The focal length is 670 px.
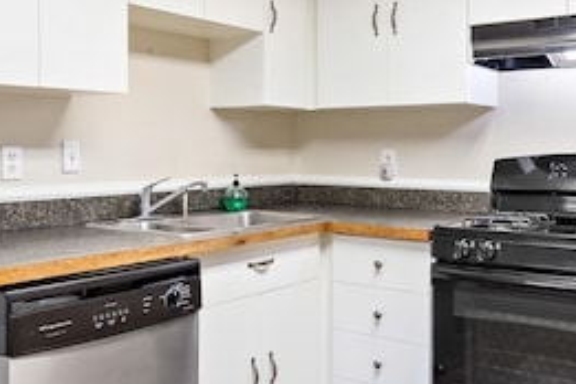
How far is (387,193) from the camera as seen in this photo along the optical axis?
3287 mm

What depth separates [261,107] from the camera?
3.08 meters

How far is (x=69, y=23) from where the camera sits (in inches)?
85.4

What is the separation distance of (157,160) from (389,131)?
1.14 metres

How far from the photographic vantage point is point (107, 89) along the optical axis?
7.57 feet

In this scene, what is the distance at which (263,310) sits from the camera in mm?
2490

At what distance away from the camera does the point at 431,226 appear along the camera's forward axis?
2506 millimetres

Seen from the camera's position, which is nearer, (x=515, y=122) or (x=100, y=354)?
(x=100, y=354)

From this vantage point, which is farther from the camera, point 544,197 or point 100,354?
point 544,197

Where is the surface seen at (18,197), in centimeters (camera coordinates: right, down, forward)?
(-93, 1, 243)

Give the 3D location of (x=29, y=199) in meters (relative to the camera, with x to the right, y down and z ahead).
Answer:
(-0.91, 0.02, 2.46)

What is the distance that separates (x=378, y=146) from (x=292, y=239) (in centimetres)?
95

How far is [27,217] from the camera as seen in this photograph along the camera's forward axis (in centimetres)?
245

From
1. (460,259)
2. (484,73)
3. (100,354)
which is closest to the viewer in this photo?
(100,354)

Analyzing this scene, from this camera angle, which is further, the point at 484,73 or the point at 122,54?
the point at 484,73

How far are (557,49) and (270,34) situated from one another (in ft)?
4.07

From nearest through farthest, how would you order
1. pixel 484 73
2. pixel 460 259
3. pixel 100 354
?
pixel 100 354, pixel 460 259, pixel 484 73

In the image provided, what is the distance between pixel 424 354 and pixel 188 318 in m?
0.94

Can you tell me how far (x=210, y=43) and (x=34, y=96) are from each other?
933 millimetres

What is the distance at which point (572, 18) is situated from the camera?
2413 millimetres

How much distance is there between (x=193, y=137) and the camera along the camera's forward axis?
10.1 ft

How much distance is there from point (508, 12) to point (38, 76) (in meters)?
1.77

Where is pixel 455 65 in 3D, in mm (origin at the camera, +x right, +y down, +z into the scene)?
(714, -542, 2759)
